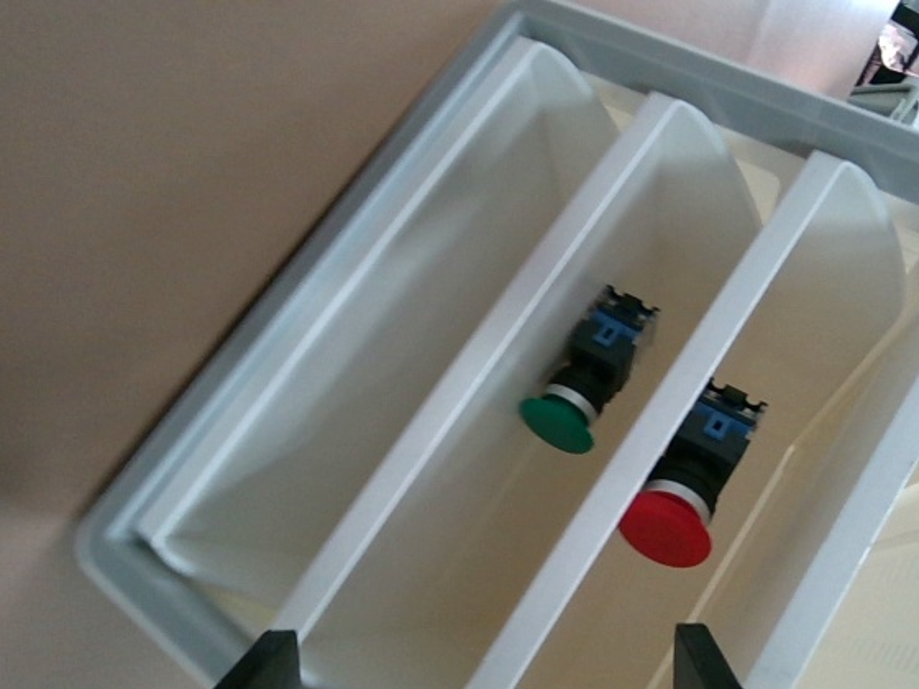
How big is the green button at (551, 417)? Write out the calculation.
Physical size ≈ 3.8 cm
Opposite edges: (527, 399), (591, 447)
Apparent size = sqrt((591 - 527)^2 + (447 - 399)^2) = 80 px
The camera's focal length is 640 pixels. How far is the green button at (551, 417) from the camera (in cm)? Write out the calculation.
Depth = focal length * physical size / apparent size = 640 * 3.8 / 80 = 30.4 cm
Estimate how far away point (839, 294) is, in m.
0.285
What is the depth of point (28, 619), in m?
0.233
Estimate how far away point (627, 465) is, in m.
0.203
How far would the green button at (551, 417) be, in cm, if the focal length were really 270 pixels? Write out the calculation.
Depth = focal length * physical size / apparent size = 270 * 3.8 / 80 = 12.8 cm
